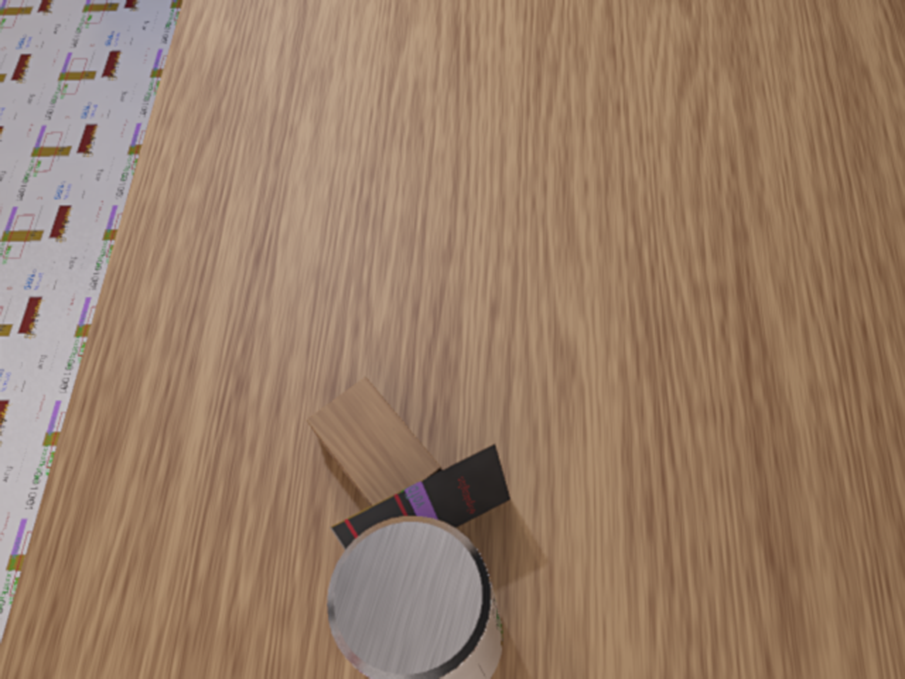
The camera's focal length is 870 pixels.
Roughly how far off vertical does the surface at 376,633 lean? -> 90 degrees.
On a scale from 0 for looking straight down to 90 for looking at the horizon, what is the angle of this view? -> 29 degrees.
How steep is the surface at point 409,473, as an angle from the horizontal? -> 0 degrees.
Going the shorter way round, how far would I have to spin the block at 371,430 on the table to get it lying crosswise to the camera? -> 52 degrees.
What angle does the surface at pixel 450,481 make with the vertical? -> 10 degrees.
